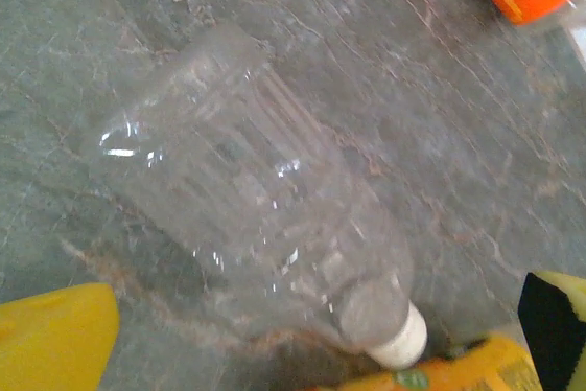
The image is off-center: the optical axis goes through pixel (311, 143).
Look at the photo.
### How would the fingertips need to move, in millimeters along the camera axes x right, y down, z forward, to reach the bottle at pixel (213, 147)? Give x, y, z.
[-28, -33, 20]

